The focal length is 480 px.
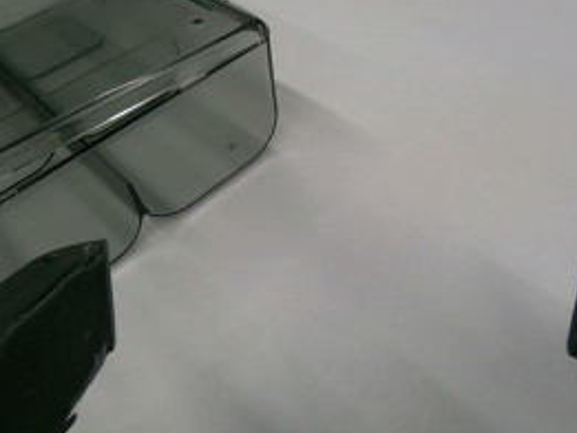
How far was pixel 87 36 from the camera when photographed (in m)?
0.240

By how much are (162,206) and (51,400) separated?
94 mm

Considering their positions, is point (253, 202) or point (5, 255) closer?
point (5, 255)

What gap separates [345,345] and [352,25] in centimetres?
16.5

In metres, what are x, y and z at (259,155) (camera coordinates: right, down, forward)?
(-0.011, -0.023, 0.183)

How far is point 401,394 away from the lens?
0.404 feet

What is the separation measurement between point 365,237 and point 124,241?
78mm

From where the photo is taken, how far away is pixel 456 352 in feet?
0.422

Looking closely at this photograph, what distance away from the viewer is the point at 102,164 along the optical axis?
131mm

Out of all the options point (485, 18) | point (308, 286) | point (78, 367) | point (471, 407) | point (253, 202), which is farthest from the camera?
point (485, 18)

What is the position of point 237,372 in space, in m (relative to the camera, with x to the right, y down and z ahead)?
(-0.014, 0.043, 0.131)

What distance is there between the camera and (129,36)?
225mm

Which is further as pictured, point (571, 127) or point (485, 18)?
point (485, 18)

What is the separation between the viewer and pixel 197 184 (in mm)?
165

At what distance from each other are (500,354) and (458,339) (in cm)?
1.1

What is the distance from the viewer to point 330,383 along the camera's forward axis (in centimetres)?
12.7

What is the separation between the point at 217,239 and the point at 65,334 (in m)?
0.089

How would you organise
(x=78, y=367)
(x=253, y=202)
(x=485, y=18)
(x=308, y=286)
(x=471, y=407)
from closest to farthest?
(x=78, y=367) → (x=471, y=407) → (x=308, y=286) → (x=253, y=202) → (x=485, y=18)

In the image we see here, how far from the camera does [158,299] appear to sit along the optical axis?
148 millimetres

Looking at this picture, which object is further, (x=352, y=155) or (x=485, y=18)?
(x=485, y=18)

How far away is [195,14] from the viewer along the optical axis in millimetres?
172

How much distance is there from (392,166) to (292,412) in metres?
0.093

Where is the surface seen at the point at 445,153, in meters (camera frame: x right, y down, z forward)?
(0.057, -0.023, 0.175)
